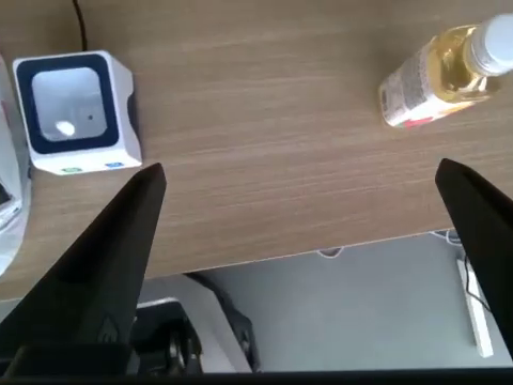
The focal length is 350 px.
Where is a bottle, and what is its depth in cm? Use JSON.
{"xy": [455, 70], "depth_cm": 27.8}
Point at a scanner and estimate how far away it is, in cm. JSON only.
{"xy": [71, 107], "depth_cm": 33.7}
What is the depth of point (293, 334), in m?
1.15
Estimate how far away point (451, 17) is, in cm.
43.2
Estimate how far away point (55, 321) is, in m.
0.07
